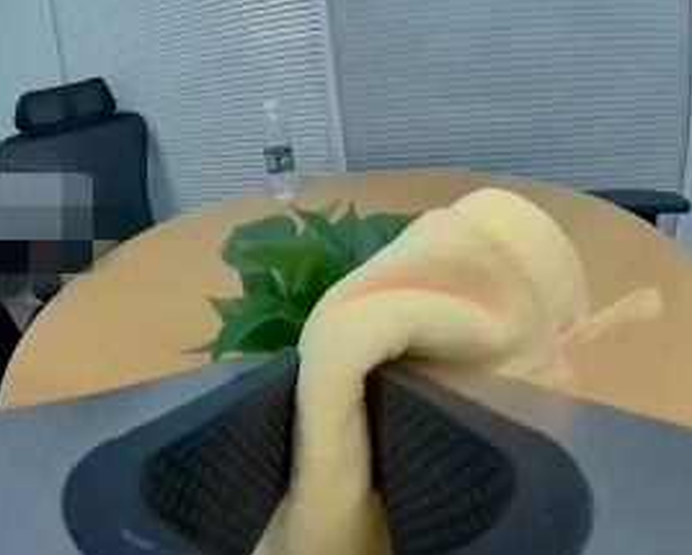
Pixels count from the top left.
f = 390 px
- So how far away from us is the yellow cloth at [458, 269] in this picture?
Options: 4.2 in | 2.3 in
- 4.2 in
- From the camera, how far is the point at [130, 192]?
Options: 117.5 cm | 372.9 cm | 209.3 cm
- 117.5 cm
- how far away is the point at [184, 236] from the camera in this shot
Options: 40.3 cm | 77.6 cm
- 77.6 cm
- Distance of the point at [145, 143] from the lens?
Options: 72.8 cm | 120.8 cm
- 120.8 cm
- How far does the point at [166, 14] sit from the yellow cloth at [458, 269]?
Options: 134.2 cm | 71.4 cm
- 134.2 cm
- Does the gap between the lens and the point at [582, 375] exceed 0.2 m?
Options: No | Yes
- Yes
